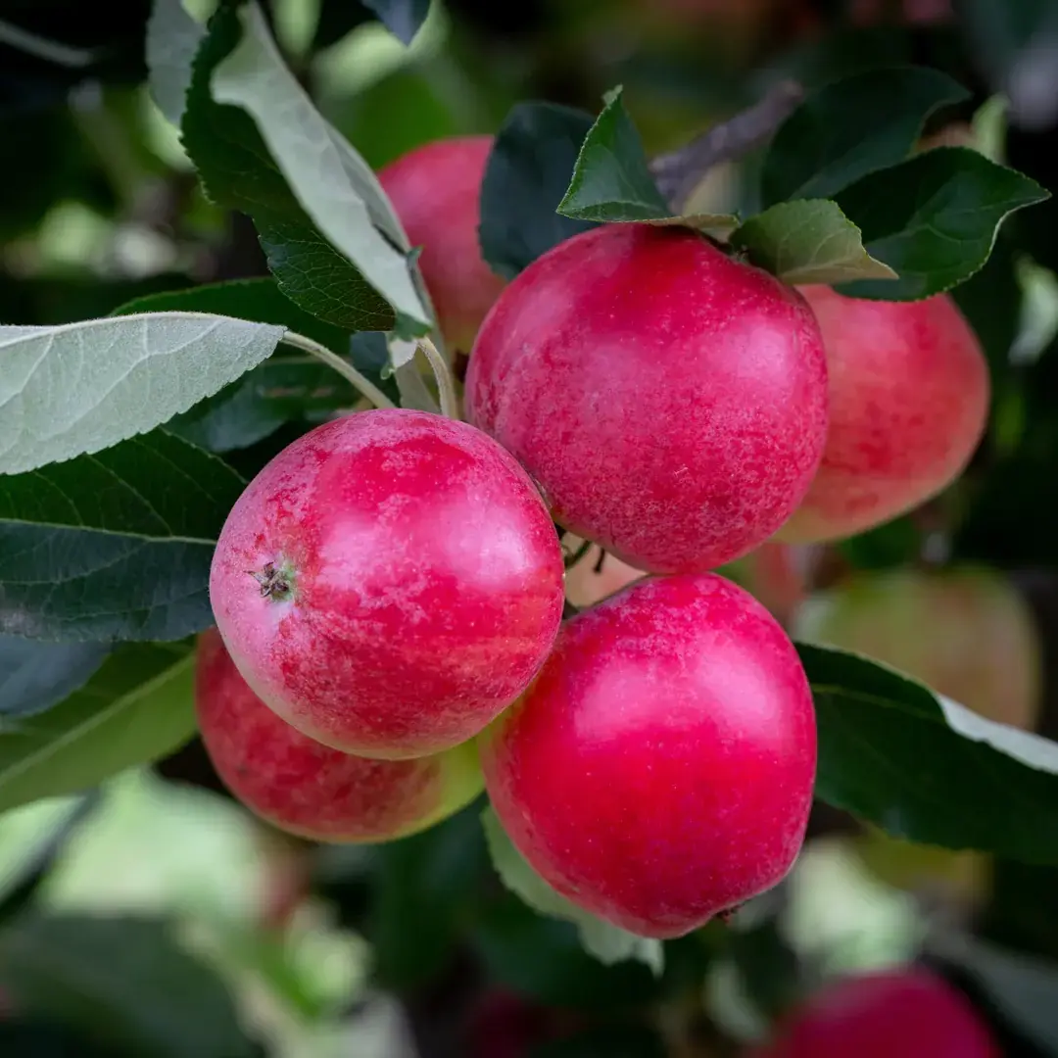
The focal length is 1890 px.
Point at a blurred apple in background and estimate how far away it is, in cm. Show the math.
Position in the image: (938, 634)
Edge pixels: (814, 596), (1040, 668)
Span in pixels = √((1040 − 814)² + (668 − 596)²) = 237 px
True span ≈ 7.5 cm
Distance from the camera = focal length × true span ÷ span in pixels = 1890 × 7.5 ÷ 237 = 59.8 cm
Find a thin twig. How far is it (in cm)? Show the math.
Position in the image: (724, 143)
Edge pixels: (659, 187), (802, 88)
Span in pixels = √((802 − 659)² + (187 − 88)²) = 174 px
True span ≈ 3.9 cm
Distance from the camera = focal length × true span ÷ span in pixels = 1890 × 3.9 ÷ 174 = 42.4 cm
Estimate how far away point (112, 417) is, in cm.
32.5
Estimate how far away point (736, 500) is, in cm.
34.8
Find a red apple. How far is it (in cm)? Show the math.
Position in the image: (660, 754)
Edge pixels: (603, 916), (724, 580)
Span in pixels = √((724 − 603)² + (916 − 580)²) = 357 px
True span ≈ 6.5 cm
Distance from the camera = focal length × true span ÷ span in pixels = 1890 × 6.5 ÷ 357 = 34.4 cm
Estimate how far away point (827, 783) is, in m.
0.400
